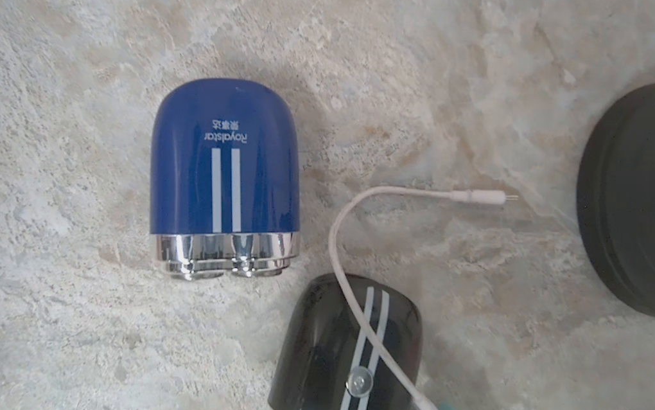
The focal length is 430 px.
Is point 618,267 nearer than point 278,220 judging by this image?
No

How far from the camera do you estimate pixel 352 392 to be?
0.17 metres

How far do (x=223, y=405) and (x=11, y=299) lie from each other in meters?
0.09

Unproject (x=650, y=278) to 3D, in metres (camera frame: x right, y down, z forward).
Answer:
(0.156, 0.033, 0.217)

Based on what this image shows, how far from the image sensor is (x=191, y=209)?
0.15 meters

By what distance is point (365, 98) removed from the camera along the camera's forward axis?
19.9cm

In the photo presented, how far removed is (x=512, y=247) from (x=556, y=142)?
0.06 meters

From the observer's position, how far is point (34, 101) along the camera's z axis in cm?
16.7

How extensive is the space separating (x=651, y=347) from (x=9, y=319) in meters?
0.30

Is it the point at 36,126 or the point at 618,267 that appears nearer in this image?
the point at 36,126

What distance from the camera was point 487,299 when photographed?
0.21m

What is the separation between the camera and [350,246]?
199mm

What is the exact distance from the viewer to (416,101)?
0.20 metres

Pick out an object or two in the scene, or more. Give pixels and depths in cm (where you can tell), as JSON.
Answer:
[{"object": "black shaver", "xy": [346, 367], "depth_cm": 16.4}, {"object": "white cable", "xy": [361, 320]}]

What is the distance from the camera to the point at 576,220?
0.739 feet

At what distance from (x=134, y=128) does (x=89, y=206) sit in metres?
0.04

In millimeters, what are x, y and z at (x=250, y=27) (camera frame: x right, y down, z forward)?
(-34, -73, 187)
